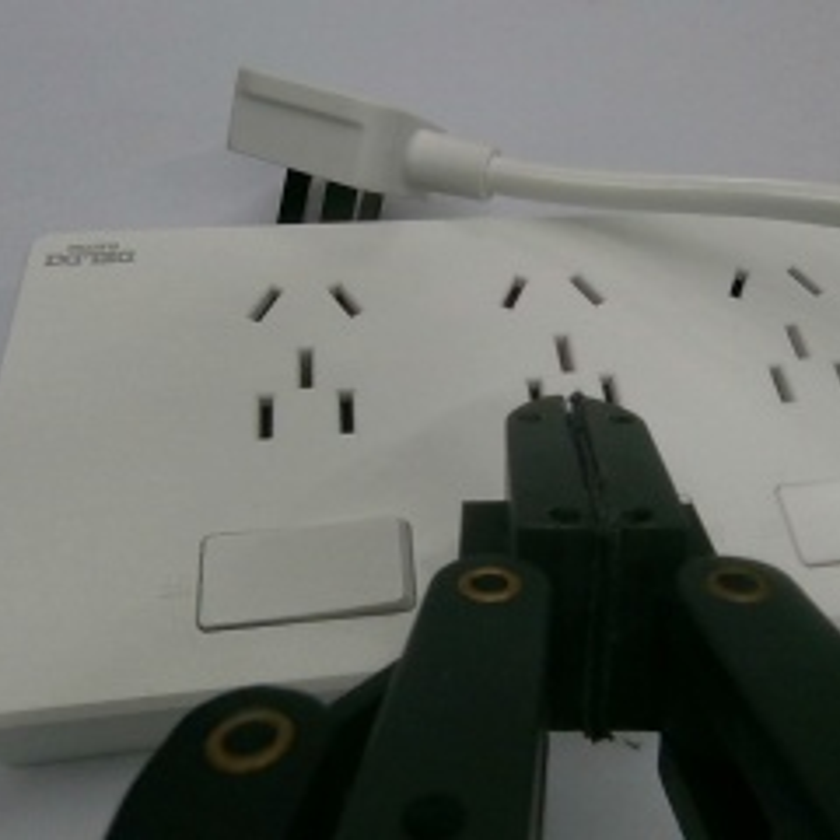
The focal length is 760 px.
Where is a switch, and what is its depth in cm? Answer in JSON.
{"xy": [316, 572], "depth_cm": 10.7}
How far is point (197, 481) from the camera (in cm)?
11.4
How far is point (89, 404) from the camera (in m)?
0.119
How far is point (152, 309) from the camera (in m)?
0.130
